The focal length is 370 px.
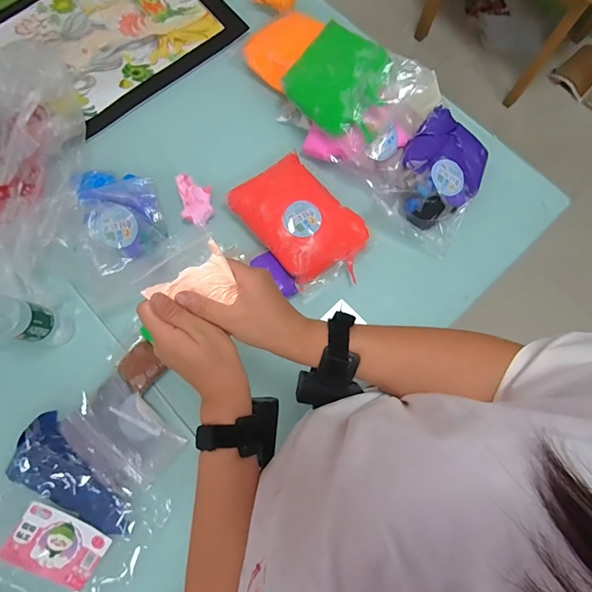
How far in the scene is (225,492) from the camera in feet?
1.074

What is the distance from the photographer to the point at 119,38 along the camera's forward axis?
841 mm

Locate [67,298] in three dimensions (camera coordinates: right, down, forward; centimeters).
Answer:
(-44.3, 0.6, 71.0)

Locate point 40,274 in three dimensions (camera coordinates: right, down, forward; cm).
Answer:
(-48.5, -4.0, 69.6)

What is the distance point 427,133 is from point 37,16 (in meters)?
0.922

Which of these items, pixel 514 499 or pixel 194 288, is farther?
pixel 194 288

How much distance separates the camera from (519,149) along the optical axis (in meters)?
1.633

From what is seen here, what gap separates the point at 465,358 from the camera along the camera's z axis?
342 millimetres

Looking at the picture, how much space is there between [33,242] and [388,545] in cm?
75.8

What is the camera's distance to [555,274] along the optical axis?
6.271 feet

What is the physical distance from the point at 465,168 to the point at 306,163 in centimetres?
30.9

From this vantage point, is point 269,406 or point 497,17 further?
point 497,17

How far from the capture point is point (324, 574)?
189 millimetres

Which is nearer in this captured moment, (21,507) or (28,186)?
(21,507)

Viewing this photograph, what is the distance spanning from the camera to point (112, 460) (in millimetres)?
619

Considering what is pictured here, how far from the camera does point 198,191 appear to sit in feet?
2.383

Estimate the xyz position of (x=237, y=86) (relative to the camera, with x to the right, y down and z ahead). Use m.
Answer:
(-0.128, -0.463, 0.815)

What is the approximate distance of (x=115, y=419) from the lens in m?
0.626

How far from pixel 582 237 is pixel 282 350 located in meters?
1.988

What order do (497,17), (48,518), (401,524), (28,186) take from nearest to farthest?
(401,524) → (48,518) → (28,186) → (497,17)

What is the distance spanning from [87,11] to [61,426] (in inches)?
35.95

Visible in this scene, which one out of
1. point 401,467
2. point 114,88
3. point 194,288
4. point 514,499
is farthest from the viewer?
point 114,88

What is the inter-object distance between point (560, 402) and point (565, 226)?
193.7 cm
